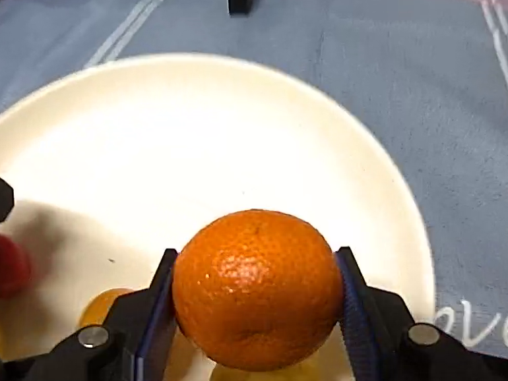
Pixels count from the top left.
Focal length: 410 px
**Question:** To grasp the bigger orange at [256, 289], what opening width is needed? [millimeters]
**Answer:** 42 mm

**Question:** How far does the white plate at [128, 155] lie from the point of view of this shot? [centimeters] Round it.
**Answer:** 22 cm

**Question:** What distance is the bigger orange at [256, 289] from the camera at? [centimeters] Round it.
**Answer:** 9 cm

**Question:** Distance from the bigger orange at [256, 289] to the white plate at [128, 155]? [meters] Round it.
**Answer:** 0.15 m

